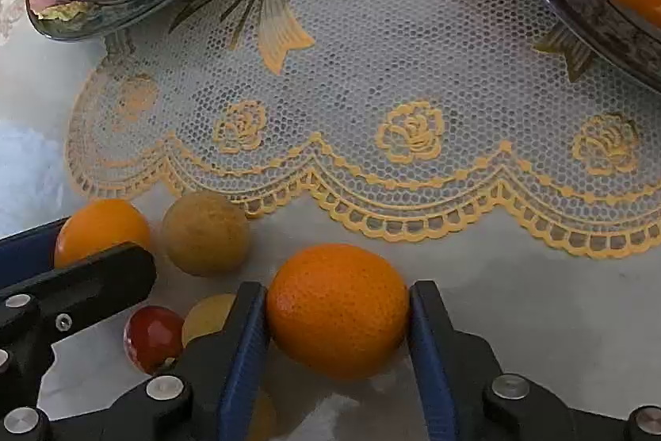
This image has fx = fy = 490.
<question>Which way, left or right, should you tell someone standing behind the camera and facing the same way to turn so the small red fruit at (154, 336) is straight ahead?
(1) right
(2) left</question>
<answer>(2) left</answer>
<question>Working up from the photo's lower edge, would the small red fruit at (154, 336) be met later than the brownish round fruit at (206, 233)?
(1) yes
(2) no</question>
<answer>(2) no</answer>
